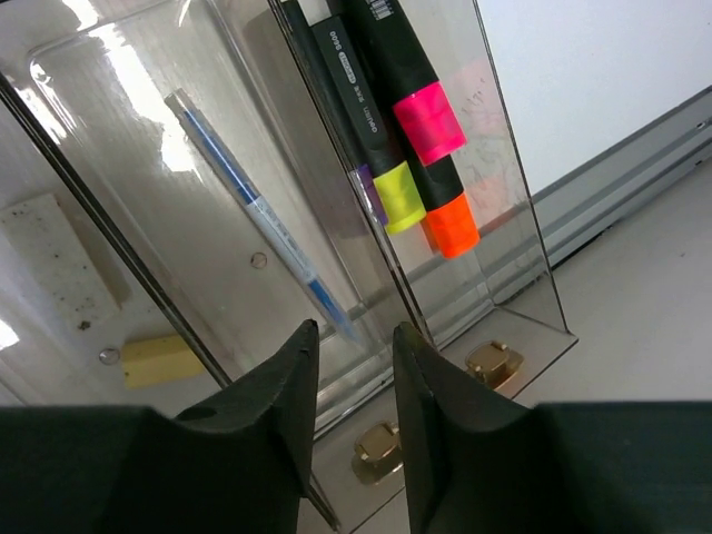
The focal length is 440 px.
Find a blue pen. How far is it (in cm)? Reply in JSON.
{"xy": [261, 223], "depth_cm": 21.1}
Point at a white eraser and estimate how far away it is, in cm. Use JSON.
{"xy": [45, 261], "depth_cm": 16.4}
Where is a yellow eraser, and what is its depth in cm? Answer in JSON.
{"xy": [161, 358], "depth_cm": 18.3}
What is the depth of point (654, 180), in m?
0.378
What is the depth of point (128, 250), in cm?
13.6
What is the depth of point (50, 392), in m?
0.187
